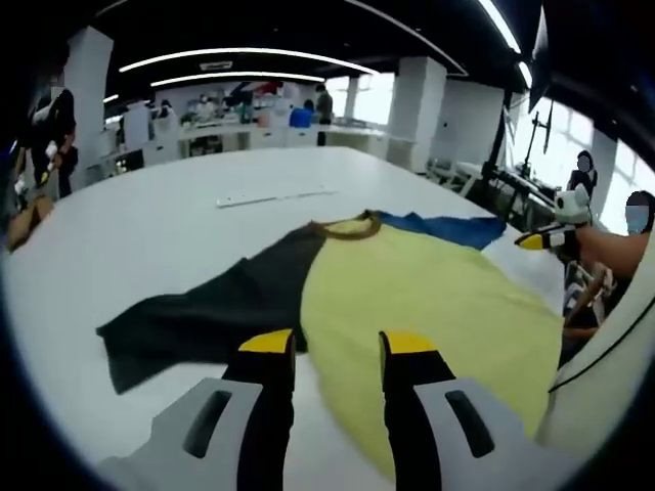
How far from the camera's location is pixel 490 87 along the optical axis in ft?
8.78

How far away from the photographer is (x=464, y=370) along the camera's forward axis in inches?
6.33

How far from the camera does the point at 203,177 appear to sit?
539 mm

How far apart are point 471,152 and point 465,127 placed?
22.61 inches

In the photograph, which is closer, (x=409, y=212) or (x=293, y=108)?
(x=409, y=212)

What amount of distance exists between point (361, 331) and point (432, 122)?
4.59 metres

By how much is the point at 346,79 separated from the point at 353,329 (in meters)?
6.55

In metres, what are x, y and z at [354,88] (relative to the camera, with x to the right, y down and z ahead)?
(0.482, -4.137, 4.842)

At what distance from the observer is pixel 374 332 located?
19.9cm

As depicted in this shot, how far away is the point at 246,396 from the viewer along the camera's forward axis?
54 mm

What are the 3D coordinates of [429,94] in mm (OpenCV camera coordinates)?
(1789, -2828, 3225)

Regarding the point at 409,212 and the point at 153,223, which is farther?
the point at 409,212

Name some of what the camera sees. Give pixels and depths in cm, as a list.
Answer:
- white table [153, 234]: 28.0 cm
- T-shirt [409, 285]: 26.2 cm
- brown collar [353, 227]: 36.5 cm

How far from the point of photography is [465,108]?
3.33 meters

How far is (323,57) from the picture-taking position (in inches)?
147.10

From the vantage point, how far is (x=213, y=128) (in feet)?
7.02

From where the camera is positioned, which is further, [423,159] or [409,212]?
[423,159]

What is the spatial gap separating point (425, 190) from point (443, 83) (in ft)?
14.65
